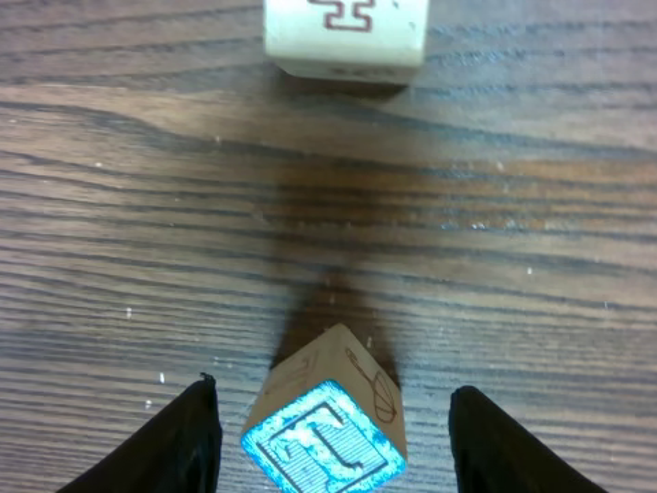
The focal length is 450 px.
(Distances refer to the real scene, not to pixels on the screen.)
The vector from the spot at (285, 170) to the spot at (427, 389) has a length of 76 millimeters.
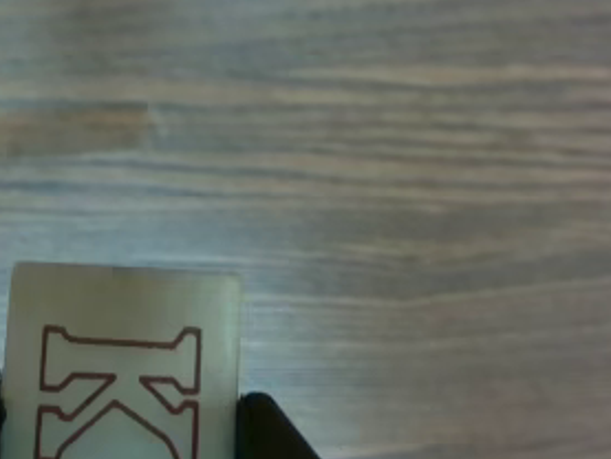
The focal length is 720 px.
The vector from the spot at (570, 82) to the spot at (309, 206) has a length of 100 millimeters.
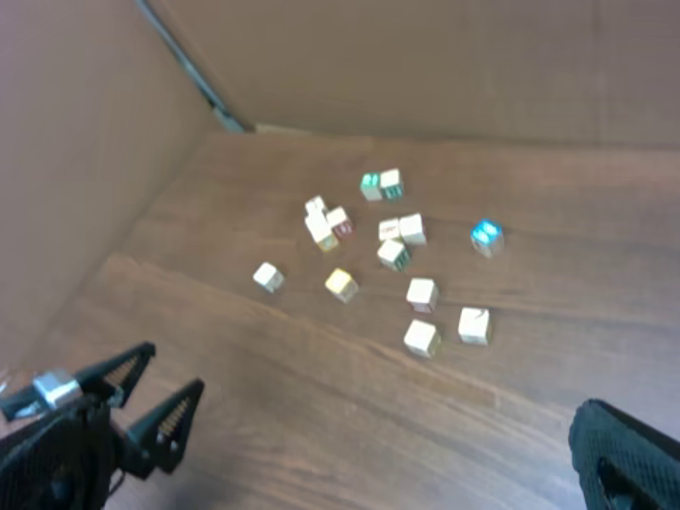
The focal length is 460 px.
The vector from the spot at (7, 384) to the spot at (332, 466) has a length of 724 millimeters.
